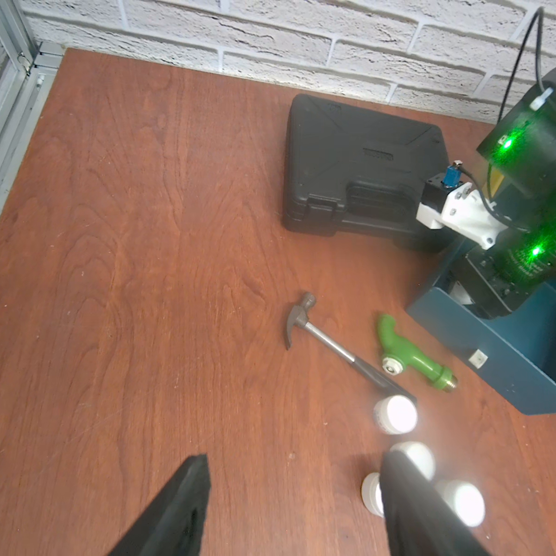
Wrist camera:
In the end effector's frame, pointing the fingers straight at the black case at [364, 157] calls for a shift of 3.4 inches to the right and 1.8 inches up.
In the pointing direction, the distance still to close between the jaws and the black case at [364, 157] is 14.5 inches.
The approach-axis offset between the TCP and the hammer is 9.2 inches.
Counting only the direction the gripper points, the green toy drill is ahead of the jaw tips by 8.8 inches.
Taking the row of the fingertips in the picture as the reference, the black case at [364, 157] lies above it.
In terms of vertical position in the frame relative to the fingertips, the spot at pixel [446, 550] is further down.
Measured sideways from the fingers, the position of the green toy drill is 4.7 inches to the right.
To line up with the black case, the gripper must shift right.
